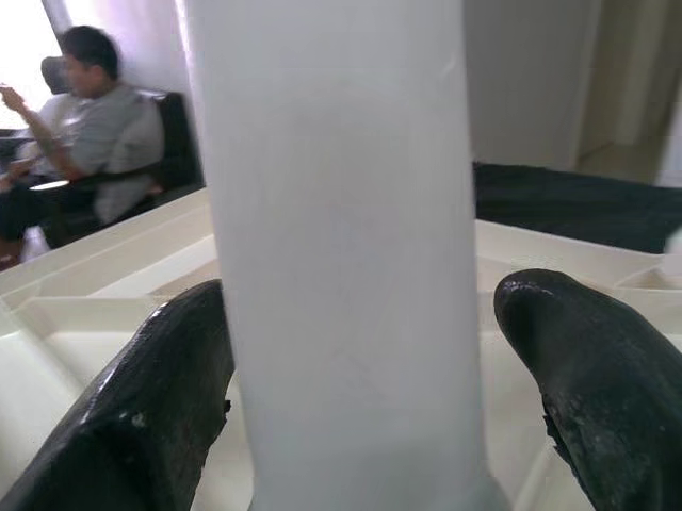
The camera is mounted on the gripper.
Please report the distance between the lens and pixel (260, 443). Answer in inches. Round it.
3
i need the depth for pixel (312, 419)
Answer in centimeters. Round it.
6
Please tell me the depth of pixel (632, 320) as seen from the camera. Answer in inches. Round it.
3
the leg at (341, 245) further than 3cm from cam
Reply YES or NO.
YES
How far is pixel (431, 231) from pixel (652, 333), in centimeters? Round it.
4
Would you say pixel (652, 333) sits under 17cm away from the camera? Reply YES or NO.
YES
